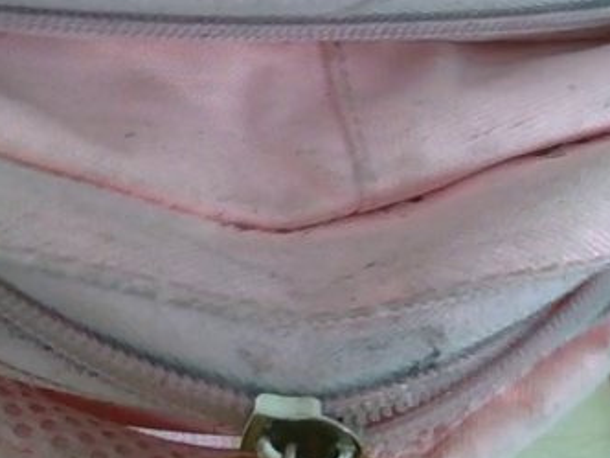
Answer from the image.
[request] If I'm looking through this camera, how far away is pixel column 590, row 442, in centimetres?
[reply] about 26.9 cm
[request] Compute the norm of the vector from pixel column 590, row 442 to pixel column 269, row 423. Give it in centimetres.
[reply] about 22.1 cm
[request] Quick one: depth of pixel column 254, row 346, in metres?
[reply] about 0.086 m
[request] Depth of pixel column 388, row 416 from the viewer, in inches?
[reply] about 3.8 in
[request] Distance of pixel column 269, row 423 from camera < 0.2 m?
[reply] yep
